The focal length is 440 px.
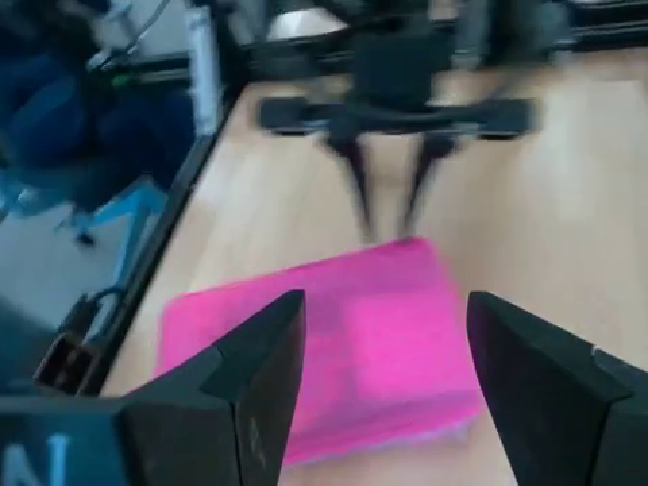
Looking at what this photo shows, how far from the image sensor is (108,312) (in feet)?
1.356

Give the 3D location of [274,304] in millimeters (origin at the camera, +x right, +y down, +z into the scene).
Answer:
(-11, 14, 98)

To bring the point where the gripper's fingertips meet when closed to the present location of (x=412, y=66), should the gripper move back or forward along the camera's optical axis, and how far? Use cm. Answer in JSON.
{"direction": "forward", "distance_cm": 15.2}

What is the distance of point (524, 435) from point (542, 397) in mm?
11

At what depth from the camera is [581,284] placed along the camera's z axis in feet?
1.055

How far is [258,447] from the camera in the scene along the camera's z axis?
0.073 metres

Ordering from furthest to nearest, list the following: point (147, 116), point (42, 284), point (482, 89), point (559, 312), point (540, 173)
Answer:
point (42, 284), point (147, 116), point (482, 89), point (540, 173), point (559, 312)

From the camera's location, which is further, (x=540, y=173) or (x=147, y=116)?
(x=147, y=116)

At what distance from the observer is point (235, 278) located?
41.1cm

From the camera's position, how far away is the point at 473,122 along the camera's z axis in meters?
0.282

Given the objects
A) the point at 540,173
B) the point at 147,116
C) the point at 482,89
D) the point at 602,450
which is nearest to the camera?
the point at 602,450

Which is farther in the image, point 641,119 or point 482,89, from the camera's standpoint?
point 482,89

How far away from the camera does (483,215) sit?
1.254 feet

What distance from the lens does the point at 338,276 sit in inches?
12.38

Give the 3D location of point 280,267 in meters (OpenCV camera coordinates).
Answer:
(-0.040, 0.023, 0.406)

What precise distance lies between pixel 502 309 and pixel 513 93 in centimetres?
45.0

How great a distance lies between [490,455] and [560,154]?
28.2 cm

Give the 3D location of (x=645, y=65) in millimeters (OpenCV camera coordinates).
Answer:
(344, -190, 444)

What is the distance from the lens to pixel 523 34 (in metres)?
0.486

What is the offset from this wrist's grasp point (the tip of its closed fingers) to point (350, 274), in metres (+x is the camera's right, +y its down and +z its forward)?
(0.003, 0.004, 0.205)

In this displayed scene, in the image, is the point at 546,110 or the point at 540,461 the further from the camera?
the point at 546,110

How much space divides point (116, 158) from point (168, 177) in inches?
6.16

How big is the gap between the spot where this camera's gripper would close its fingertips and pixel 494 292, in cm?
25.8

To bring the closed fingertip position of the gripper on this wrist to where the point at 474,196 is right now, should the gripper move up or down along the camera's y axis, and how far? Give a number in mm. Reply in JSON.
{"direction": "up", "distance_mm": 62}

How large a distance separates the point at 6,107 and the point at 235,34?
971 mm

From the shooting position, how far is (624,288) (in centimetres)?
31.1

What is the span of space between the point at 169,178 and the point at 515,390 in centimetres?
121.9
